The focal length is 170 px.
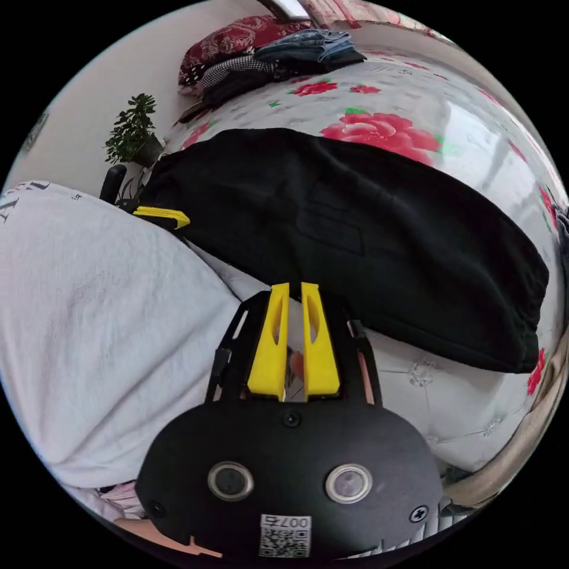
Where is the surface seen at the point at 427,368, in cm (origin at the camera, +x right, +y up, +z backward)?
(20.5, -11.4, -17.6)

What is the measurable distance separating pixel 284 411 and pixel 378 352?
21.6 centimetres

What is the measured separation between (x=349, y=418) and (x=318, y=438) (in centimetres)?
1.2

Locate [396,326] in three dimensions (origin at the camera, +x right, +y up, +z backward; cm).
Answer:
(15.7, -5.0, -20.5)

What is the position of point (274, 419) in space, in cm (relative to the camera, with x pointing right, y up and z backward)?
(-0.4, -4.1, -4.4)

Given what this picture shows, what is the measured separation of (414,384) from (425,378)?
1.9 centimetres

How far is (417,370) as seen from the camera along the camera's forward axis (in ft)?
0.598

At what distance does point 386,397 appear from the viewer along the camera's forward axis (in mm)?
193

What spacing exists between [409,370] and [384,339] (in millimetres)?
65

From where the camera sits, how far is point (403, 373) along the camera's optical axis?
19.0cm

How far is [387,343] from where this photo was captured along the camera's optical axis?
0.209 meters

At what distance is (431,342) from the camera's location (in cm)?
17.9

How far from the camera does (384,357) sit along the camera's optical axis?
8.11 inches

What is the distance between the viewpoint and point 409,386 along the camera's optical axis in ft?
0.598

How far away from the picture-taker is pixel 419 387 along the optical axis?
0.572 feet

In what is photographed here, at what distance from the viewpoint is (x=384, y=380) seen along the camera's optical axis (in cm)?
20.0
